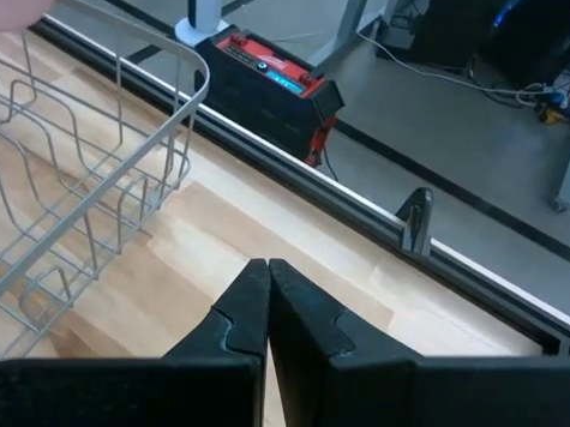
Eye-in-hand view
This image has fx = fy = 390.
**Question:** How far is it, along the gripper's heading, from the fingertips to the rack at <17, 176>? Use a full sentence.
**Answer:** The gripper's remaining advance to be level with the rack at <17, 176> is 0.269 metres.

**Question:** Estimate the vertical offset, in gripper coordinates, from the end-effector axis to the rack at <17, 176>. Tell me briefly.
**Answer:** The gripper should go 0.050 metres down.

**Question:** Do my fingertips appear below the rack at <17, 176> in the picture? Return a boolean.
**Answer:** True.

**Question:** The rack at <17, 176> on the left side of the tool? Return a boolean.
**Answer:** True

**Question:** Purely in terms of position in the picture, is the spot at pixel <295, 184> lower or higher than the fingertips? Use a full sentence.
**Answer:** In the picture, the spot at pixel <295, 184> appears higher than the fingertips.

